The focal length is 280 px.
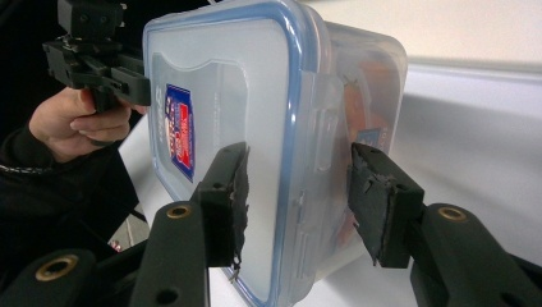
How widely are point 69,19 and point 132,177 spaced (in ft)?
0.812

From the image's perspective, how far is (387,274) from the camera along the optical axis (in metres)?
0.153

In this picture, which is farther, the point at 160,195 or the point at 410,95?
the point at 160,195

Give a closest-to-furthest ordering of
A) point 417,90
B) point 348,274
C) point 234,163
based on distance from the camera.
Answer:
1. point 234,163
2. point 348,274
3. point 417,90

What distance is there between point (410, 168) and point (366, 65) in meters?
0.106

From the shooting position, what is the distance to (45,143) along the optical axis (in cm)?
32.8

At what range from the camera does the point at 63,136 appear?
315 mm

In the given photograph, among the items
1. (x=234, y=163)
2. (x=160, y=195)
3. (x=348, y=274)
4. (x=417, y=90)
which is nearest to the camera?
(x=234, y=163)

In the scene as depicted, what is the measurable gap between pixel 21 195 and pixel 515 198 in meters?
0.481

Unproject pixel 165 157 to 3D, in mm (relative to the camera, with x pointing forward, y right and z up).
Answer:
(229, -87, -4)

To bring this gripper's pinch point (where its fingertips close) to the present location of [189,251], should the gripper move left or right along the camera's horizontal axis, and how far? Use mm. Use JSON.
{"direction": "left", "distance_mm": 24}

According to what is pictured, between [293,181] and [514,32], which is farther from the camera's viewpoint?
[514,32]

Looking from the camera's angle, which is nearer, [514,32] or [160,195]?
[514,32]

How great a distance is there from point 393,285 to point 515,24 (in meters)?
0.174

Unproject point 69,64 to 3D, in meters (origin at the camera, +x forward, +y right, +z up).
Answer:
(0.228, -0.166, 0.073)

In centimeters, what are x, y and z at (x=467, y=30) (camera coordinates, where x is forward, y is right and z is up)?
(19.0, 13.5, 8.5)

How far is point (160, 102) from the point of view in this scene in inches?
8.63

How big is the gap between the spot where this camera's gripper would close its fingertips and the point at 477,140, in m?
0.123

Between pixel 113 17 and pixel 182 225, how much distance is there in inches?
11.89

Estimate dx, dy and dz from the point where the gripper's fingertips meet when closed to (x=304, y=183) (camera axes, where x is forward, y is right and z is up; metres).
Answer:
(-0.025, 0.002, -0.003)

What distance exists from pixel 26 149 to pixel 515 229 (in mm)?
454

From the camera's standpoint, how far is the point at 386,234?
0.240 feet

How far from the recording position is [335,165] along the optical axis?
96mm

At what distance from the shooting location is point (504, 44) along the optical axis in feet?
0.551

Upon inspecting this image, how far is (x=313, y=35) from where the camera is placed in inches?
2.96

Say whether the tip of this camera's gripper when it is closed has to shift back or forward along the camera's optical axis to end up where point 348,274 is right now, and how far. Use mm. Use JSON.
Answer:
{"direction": "forward", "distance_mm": 53}

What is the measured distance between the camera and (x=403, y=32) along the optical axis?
22.6cm
